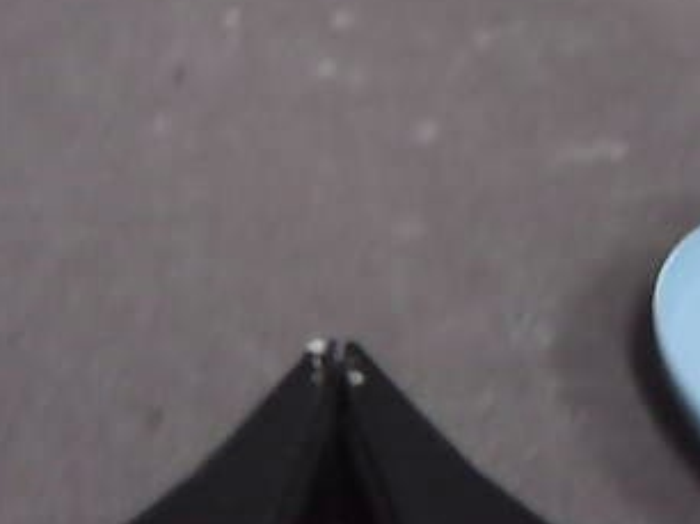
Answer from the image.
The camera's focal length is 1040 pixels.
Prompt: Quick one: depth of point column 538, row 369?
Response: I'd say 13.8 inches.

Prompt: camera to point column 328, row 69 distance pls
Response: Point column 328, row 69 sits about 21.2 inches away.

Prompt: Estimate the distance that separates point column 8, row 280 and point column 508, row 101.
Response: About 10.6 inches apart.

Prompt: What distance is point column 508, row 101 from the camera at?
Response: Looks like 20.6 inches.

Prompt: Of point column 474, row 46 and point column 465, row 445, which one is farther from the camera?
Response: The more distant is point column 474, row 46.

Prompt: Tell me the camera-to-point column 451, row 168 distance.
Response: Around 18.2 inches.

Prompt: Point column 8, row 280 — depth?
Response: Approximately 14.5 inches.

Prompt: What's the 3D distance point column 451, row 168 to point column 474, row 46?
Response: About 5.6 inches apart.

